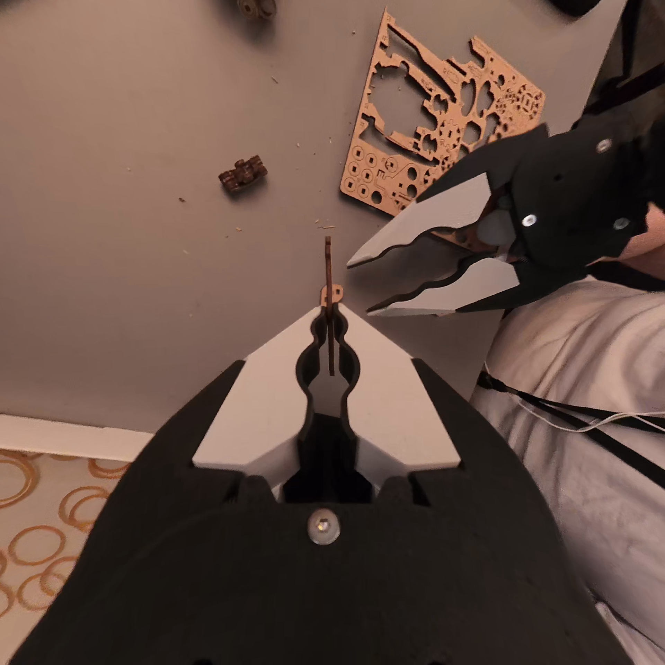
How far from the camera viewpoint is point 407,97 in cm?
22.9

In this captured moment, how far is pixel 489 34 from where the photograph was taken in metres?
0.245

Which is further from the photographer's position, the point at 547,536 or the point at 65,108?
the point at 65,108

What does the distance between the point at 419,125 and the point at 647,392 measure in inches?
11.83

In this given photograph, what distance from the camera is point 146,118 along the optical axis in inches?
6.81

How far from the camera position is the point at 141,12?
0.164m

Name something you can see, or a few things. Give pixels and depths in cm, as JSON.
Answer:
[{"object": "grey table", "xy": [126, 126], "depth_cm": 17.0}, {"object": "long slotted wooden strip", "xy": [328, 266], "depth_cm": 14.5}]

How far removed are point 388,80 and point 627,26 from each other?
5.343 feet

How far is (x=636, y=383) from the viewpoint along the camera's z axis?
0.248 metres

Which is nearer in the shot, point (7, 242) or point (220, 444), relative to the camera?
point (220, 444)

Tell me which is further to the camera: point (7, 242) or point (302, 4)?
point (302, 4)

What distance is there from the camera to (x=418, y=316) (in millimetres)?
267

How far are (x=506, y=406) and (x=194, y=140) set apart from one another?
1.316 feet

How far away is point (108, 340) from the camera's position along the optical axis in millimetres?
184

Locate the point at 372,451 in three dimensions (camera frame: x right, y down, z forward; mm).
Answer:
(10, 29, 68)

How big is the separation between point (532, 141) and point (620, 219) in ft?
0.205

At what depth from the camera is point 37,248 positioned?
0.540 feet

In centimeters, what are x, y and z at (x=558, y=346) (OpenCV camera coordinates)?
(25.6, 1.6, 31.7)
